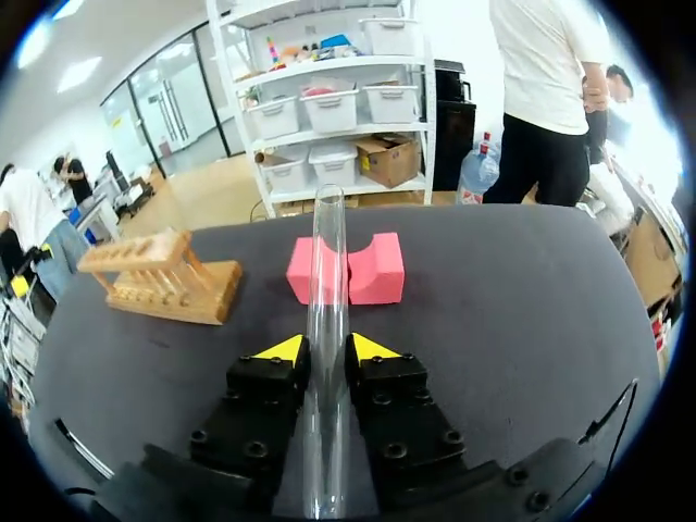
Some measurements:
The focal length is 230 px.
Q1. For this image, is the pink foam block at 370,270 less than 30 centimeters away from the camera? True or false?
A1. True

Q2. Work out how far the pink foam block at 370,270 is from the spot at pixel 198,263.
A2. About 16.7 centimeters

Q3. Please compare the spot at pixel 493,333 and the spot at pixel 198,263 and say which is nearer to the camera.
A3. The spot at pixel 493,333

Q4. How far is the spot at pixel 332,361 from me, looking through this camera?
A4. About 10.4 centimeters

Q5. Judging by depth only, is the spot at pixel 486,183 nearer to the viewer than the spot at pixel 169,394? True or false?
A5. False

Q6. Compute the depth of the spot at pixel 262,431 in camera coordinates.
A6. About 4.9 centimeters

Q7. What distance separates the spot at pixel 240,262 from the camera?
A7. About 24.0 centimeters

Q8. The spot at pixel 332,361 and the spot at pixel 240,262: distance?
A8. About 17.5 centimeters

